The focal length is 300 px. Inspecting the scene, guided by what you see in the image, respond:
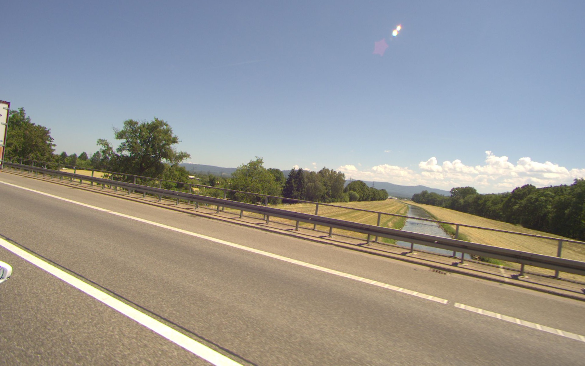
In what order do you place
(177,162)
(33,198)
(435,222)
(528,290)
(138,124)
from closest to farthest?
(528,290) < (435,222) < (33,198) < (138,124) < (177,162)

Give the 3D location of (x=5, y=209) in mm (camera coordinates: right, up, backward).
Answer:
(-8042, -498, -8376)

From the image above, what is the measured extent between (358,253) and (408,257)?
53.2 inches

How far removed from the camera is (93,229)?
7.32m

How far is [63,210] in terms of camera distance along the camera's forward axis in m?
9.55

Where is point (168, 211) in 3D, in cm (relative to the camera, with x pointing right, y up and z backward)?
(-529, -84, -1267)

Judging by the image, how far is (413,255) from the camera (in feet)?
28.9

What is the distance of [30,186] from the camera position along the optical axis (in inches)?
618

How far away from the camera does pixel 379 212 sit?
10.3 metres

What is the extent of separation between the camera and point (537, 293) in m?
6.56

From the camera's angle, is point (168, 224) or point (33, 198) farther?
point (33, 198)

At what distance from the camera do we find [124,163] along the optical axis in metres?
56.5

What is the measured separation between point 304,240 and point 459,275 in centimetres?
440

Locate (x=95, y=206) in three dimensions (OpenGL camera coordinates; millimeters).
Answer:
(-7508, -564, -11407)

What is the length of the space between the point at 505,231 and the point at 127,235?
10011mm

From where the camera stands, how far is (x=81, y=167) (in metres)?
20.8

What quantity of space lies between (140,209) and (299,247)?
24.4ft

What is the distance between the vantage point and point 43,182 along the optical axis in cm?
1898

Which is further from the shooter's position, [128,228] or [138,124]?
[138,124]

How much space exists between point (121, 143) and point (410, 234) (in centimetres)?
6502

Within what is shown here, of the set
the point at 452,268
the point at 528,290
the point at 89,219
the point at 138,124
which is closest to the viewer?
the point at 528,290

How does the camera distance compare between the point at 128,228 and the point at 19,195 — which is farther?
the point at 19,195

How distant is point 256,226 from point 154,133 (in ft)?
188
